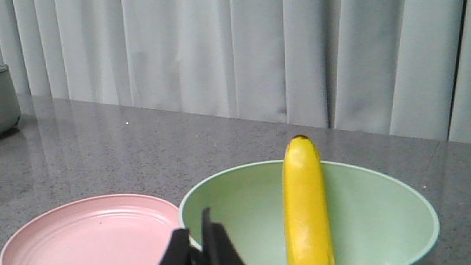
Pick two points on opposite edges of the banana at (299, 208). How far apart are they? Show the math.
Actual size ≈ 3.9 cm
Edge pixels: (284, 210), (327, 205)
Size in the image = √((327 - 284)² + (210 - 205)²) = 43 px
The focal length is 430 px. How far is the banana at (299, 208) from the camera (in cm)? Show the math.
Distance from the camera = focal length · actual size / size in the image = 430 · 3.9 / 43 = 39.0 cm
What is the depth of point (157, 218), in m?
0.529
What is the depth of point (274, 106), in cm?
88.3
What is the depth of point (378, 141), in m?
0.747
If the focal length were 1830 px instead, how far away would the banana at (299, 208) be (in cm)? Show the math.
Distance from the camera = focal length · actual size / size in the image = 1830 · 3.9 / 43 = 166.0 cm
